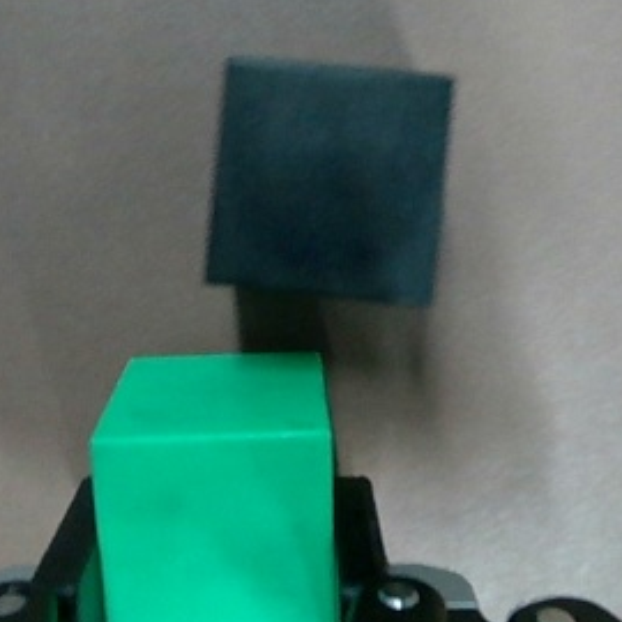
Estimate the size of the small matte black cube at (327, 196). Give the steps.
Actual span ≈ 3.3 cm
Endpoints: (318, 293), (341, 68)
Span in pixels = √((341 - 318)² + (293 - 68)²) = 226 px
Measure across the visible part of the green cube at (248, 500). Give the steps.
Actual span ≈ 3.3 cm
Endpoints: (96, 506), (333, 498)
Span in pixels = √((333 - 96)² + (506 - 498)²) = 237 px
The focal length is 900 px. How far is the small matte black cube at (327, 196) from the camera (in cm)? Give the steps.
Depth = focal length × actual span / span in pixels = 900 × 3.3 / 226 = 13.1 cm
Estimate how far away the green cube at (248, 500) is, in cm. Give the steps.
Depth = focal length × actual span / span in pixels = 900 × 3.3 / 237 = 12.5 cm
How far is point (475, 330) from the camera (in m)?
0.162
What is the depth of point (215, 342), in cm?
16.6
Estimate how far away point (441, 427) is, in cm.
16.3
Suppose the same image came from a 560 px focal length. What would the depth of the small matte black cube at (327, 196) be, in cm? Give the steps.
Depth = focal length × actual span / span in pixels = 560 × 3.3 / 226 = 8.2 cm
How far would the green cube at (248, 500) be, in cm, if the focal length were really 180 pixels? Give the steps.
Depth = focal length × actual span / span in pixels = 180 × 3.3 / 237 = 2.5 cm
